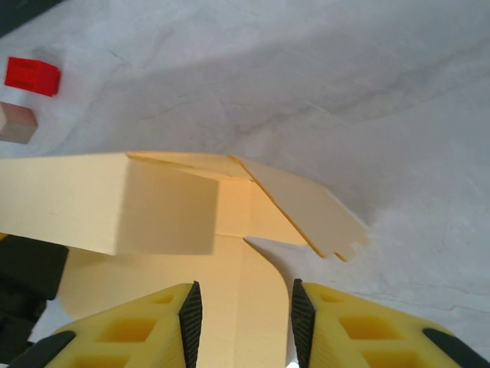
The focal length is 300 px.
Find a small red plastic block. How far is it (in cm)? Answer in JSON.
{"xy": [34, 76], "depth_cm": 29.7}
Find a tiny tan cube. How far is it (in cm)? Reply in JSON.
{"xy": [17, 120], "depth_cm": 31.6}
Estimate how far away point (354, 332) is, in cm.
7.0
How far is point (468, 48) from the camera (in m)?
0.146
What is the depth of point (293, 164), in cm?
18.7
